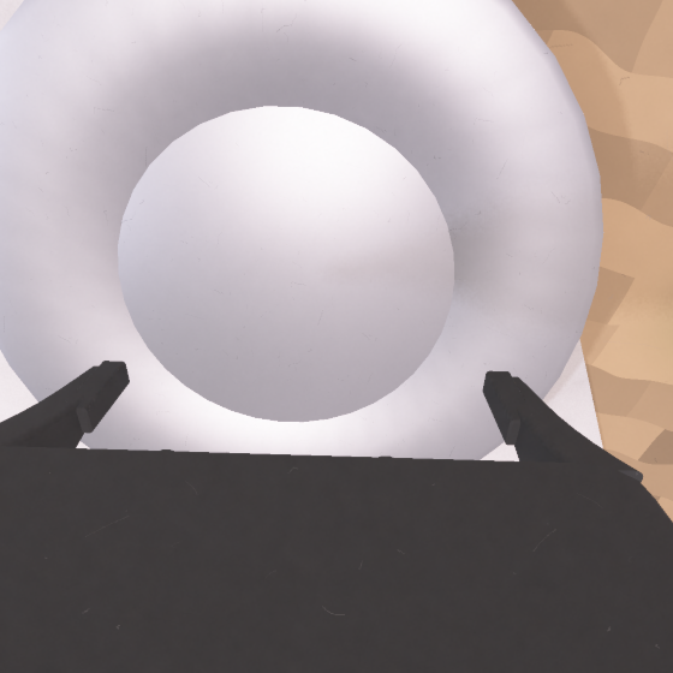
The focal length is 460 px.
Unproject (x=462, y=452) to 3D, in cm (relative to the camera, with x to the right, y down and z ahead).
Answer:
(5.5, 5.1, 20.4)

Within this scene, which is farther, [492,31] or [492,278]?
[492,278]

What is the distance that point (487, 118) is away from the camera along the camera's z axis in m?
0.143

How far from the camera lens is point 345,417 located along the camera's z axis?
20.8cm

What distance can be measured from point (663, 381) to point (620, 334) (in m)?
0.035

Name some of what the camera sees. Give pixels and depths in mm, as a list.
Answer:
- plate [292, 219]: 166 mm

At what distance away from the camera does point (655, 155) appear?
0.161 m

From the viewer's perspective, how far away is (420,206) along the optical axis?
164 mm

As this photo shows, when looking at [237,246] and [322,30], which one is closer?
[322,30]

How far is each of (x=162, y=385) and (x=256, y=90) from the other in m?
0.121

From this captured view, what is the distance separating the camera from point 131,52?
135mm

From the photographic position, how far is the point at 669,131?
15.8 centimetres

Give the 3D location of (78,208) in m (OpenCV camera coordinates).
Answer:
(-0.089, -0.044, 0.160)

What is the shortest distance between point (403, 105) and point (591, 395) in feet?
0.493

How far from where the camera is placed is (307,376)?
0.198m

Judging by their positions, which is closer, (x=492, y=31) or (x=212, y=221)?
(x=492, y=31)

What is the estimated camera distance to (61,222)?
0.526ft

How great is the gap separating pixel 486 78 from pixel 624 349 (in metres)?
0.129
